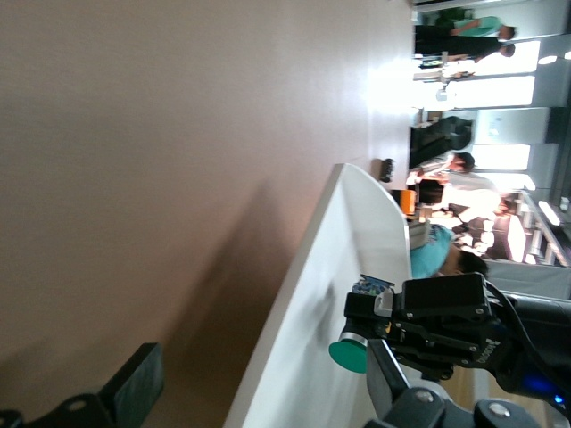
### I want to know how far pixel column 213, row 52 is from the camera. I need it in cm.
25 cm

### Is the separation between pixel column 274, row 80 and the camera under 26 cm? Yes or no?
no

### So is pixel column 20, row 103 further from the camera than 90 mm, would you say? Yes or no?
yes

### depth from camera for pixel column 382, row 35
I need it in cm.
82 cm

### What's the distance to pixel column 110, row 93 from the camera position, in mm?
178 mm

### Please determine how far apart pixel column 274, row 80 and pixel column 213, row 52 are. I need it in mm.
100 mm

